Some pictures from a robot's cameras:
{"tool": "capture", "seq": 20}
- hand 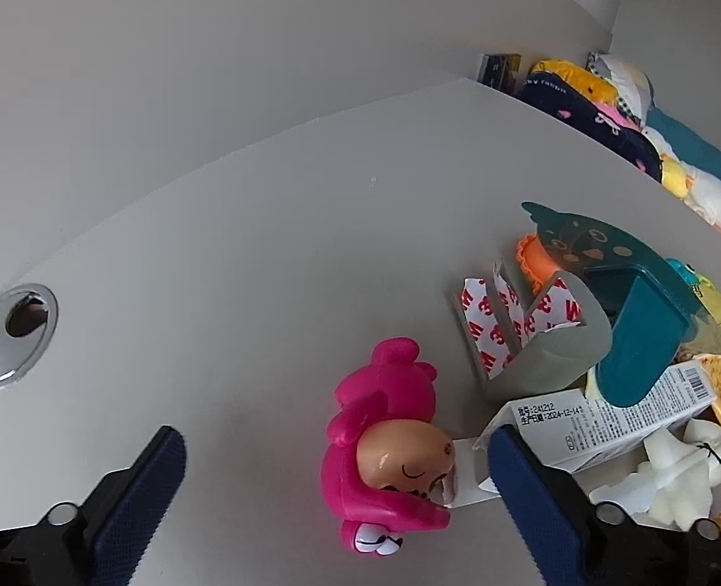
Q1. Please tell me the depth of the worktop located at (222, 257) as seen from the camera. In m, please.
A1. 0.189m

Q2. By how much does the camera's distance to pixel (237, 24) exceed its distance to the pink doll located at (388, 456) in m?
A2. 0.099m

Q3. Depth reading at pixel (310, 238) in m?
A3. 0.206m

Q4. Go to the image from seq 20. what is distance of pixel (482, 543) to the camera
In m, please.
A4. 0.115m

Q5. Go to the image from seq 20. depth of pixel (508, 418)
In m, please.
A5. 0.123m

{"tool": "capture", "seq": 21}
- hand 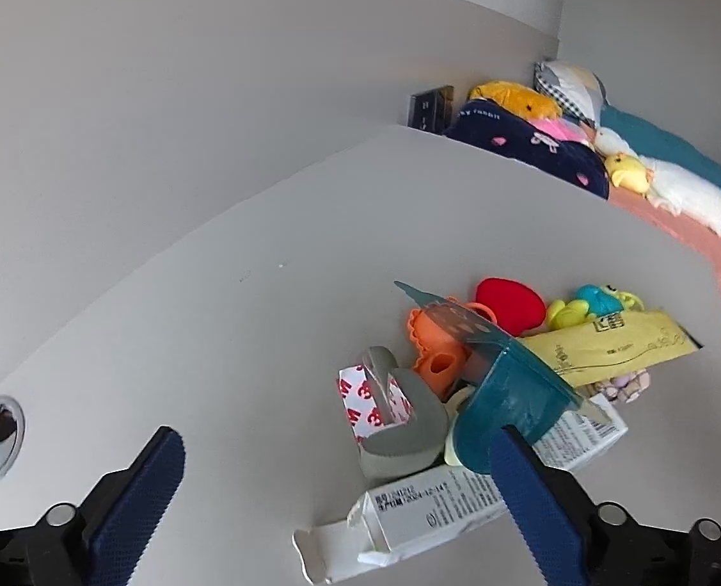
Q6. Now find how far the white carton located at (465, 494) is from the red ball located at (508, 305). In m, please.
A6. 0.129m

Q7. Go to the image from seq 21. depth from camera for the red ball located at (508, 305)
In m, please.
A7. 0.233m

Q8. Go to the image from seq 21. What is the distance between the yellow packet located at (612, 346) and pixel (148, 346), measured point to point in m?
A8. 0.280m

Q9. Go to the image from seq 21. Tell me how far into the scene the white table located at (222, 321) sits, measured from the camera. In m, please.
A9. 0.234m

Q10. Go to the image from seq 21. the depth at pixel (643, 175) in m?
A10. 1.193m

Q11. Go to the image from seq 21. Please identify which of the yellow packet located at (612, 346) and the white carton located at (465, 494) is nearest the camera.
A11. The white carton

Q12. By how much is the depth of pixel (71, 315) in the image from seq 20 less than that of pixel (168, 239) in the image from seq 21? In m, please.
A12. 0.134m

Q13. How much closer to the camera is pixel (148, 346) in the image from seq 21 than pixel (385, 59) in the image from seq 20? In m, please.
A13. 0.124m

